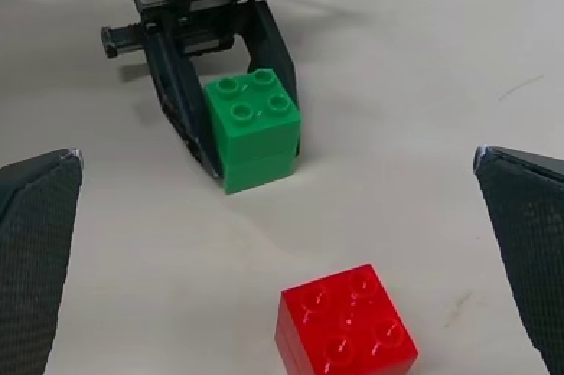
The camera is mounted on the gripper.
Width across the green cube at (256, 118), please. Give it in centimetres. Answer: Roughly 3.3 cm.
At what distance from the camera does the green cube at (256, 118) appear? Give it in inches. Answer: Depth: 8.3 in.
